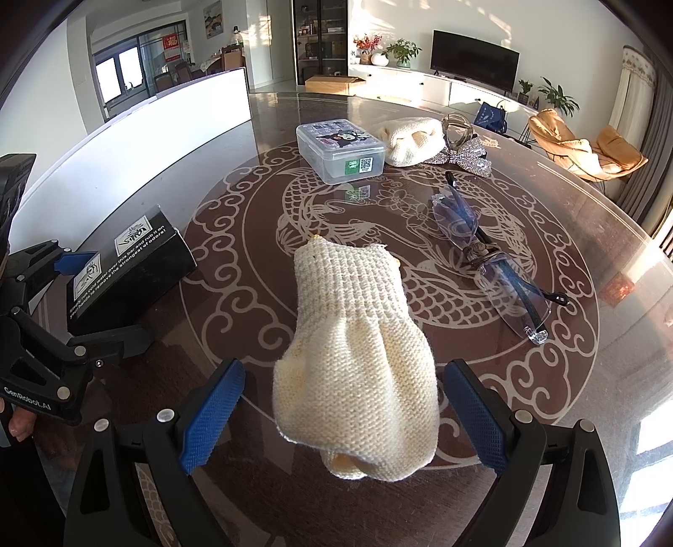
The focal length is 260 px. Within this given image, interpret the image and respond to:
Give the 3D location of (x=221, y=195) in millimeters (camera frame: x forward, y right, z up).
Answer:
(214, -112, 87)

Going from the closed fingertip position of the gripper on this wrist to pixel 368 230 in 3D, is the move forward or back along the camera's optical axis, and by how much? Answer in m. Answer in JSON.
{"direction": "forward", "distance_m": 0.049}

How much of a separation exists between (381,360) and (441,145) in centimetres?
21.3

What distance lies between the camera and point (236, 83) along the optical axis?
0.949 feet

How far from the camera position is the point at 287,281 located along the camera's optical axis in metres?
0.152

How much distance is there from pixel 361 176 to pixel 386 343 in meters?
0.176

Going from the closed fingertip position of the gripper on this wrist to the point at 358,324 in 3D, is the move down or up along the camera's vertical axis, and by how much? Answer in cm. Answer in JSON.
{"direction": "up", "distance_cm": 2.4}

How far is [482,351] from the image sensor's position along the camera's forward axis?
0.123 meters

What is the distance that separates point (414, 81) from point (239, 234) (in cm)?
294.3

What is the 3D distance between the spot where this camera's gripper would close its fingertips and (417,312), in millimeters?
48

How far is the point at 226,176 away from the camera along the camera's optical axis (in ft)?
0.773

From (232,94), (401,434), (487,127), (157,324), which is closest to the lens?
(401,434)

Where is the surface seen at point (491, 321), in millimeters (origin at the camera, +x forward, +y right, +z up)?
(134, 89, -19)

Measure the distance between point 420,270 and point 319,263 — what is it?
73mm

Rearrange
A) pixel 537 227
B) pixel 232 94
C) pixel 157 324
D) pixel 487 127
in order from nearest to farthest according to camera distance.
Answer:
pixel 157 324 → pixel 537 227 → pixel 232 94 → pixel 487 127

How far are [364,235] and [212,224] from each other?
122mm

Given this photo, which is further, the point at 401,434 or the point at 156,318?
the point at 156,318

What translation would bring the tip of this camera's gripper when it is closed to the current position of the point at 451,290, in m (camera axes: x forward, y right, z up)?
(0.018, 0.066, 0.035)

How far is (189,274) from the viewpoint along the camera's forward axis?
0.157 metres

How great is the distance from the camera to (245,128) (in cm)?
33.6

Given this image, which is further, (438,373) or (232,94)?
(232,94)

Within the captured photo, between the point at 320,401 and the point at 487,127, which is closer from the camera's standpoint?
the point at 320,401

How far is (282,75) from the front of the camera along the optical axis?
324.3 cm

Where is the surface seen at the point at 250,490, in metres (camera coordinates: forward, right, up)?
(0.084, -0.040, -0.089)

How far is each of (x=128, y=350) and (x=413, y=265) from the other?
0.597 ft

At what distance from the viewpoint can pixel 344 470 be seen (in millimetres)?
71

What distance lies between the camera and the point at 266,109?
410mm
